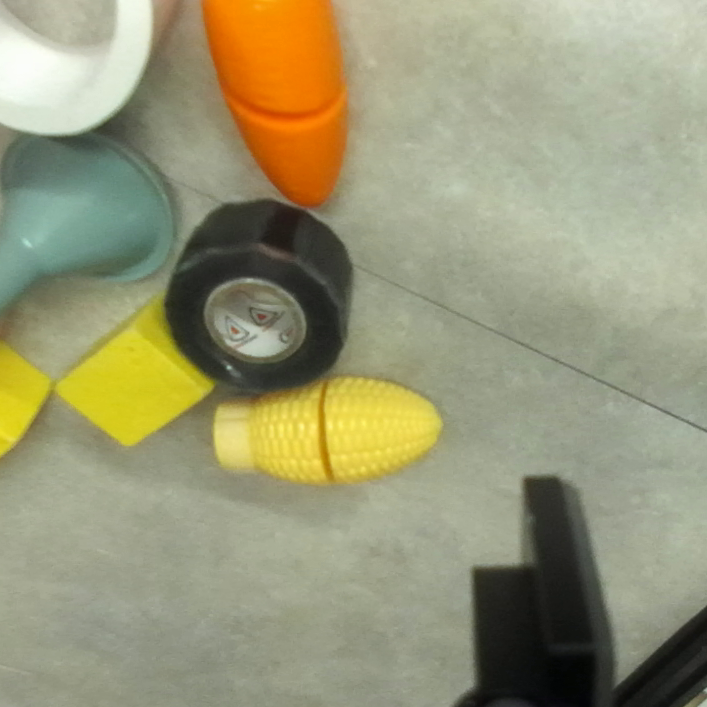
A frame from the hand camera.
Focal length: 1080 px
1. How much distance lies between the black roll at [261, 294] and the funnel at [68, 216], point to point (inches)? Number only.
2.4
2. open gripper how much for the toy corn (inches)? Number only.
1.4
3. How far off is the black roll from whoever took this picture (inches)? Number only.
12.9
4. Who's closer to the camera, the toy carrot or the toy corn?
toy carrot
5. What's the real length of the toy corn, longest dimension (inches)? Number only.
3.1
